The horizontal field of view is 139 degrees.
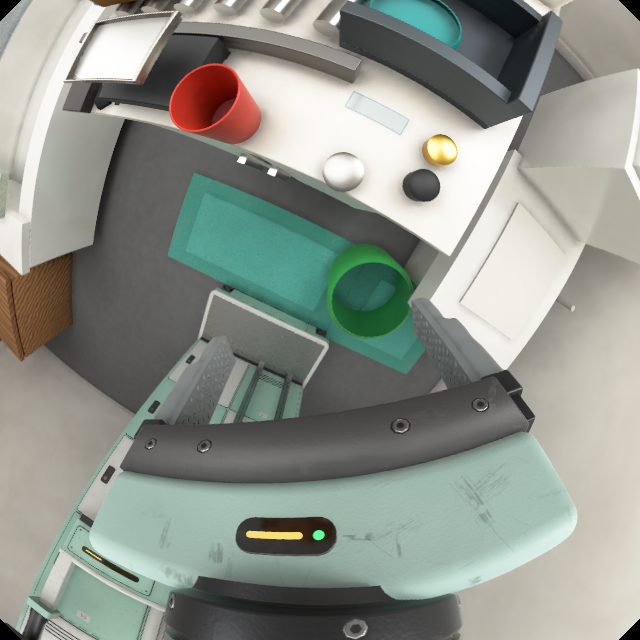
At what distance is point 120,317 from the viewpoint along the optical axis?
4.433 feet

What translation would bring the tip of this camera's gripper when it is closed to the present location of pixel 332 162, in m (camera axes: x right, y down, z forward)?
(0.014, -0.170, 0.087)

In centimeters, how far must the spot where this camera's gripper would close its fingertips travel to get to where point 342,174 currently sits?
18.5

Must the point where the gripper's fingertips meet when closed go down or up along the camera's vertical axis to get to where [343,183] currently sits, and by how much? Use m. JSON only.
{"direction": "up", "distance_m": 0.149}

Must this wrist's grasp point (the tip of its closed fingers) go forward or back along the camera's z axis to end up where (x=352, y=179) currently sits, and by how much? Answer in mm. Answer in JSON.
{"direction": "forward", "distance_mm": 94}

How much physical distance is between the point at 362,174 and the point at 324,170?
4.0cm

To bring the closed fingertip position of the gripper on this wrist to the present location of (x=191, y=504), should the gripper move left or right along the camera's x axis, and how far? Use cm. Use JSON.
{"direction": "left", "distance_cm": 2.7}

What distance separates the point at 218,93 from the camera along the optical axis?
192 mm

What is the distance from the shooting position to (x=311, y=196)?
1.041m

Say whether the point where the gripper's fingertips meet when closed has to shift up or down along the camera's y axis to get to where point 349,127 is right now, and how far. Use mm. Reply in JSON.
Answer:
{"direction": "up", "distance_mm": 218}

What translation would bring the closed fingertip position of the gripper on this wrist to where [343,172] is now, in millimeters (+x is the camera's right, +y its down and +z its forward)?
(25, -160, 91)

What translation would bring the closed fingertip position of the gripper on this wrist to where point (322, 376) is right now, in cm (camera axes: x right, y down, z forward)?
(1.5, 30.4, 127.9)

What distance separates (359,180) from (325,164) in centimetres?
3.9

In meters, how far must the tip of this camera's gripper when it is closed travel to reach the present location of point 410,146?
0.241

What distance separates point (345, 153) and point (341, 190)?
0.135 ft

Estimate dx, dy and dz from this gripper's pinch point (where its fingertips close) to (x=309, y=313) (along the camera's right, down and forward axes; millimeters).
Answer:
(-49, -38, 1107)

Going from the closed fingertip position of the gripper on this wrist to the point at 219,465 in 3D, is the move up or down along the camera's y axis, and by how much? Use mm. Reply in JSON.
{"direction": "down", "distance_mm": 28}

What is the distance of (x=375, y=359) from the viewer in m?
1.353

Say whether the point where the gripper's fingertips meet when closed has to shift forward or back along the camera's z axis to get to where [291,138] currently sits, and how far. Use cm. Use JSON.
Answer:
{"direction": "forward", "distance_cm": 9.0}

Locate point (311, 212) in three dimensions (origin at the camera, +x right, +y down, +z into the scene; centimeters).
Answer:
(-3.7, -46.2, 107.1)
